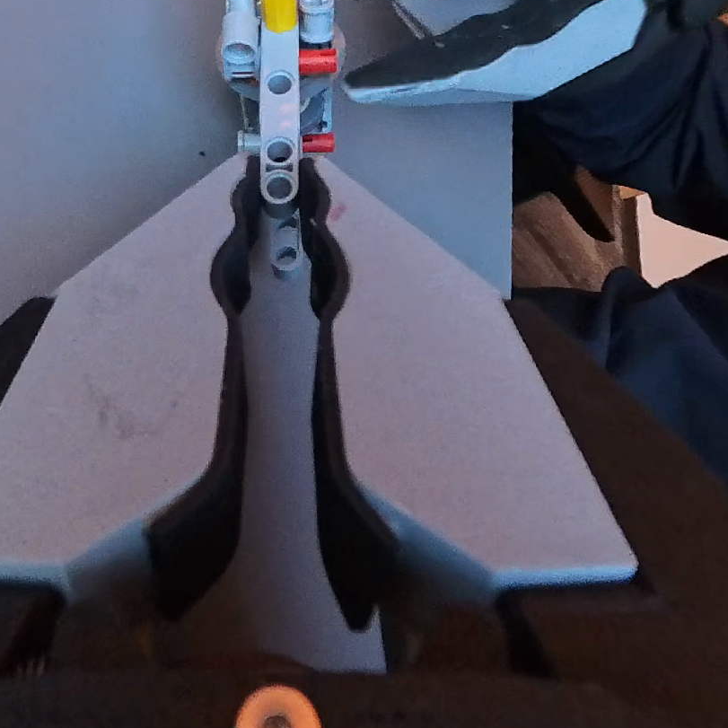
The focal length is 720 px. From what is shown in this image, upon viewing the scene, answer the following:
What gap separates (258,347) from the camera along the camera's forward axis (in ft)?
0.578

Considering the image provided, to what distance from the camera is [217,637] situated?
6.03 inches

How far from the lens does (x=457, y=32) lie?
0.177 m

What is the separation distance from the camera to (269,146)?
0.136 m

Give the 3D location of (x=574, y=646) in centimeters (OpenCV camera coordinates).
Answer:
(1.6, 2.2, 6.6)

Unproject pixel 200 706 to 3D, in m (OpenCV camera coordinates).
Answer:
(-0.012, 0.023, 0.056)

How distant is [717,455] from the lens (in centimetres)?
31.2

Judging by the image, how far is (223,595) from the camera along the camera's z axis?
0.156 m

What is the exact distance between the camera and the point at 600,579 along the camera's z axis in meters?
0.071

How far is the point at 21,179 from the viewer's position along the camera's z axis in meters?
0.128

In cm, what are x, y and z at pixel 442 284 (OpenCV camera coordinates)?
(1.0, -1.2, 9.9)

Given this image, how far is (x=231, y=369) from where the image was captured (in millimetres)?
86
